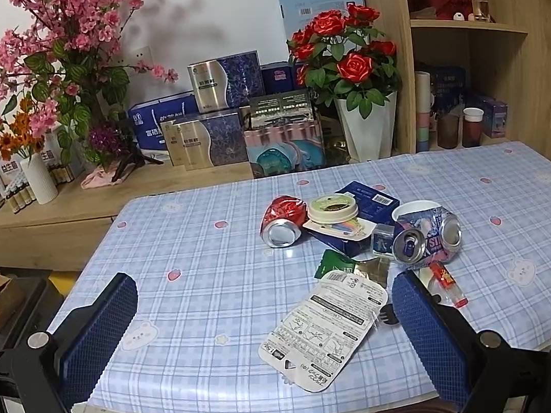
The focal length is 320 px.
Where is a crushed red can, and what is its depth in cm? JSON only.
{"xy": [282, 223], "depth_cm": 52.6}
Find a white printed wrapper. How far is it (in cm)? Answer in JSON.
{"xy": [319, 336], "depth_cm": 36.6}
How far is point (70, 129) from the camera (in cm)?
102.2
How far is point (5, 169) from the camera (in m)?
1.159
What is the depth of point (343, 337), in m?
0.351
